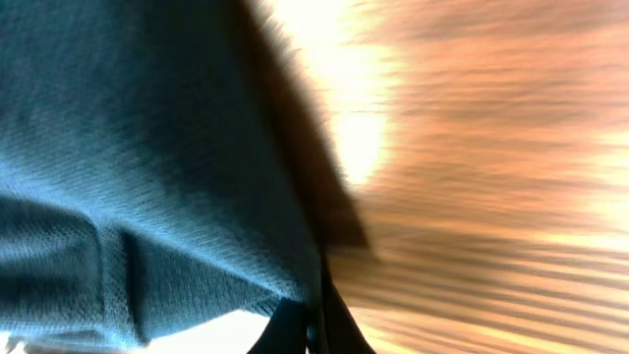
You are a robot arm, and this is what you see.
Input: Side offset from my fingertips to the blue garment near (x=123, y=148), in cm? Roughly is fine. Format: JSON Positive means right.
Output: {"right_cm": -4}
